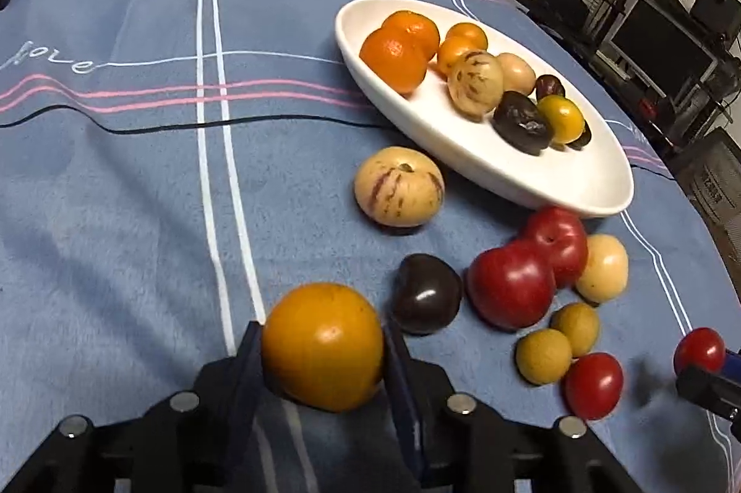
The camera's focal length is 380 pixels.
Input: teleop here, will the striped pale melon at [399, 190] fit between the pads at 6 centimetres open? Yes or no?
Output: Yes.
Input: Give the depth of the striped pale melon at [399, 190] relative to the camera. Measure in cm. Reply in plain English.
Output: The camera is separated from the striped pale melon at [399, 190] by 15.4 centimetres.
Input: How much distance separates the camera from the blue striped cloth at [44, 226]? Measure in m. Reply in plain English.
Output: From where the picture was taken, the blue striped cloth at [44, 226] is about 0.124 metres away.
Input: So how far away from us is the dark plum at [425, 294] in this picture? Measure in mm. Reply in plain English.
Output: The dark plum at [425, 294] has a depth from the camera of 135 millimetres.
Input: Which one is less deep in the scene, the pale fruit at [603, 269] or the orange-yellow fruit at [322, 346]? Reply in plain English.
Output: Measured from the camera, the closer of the pale fruit at [603, 269] and the orange-yellow fruit at [322, 346] is the orange-yellow fruit.
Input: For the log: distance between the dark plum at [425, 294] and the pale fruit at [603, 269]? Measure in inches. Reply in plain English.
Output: Measured point to point, the dark plum at [425, 294] and the pale fruit at [603, 269] are 4.4 inches apart.
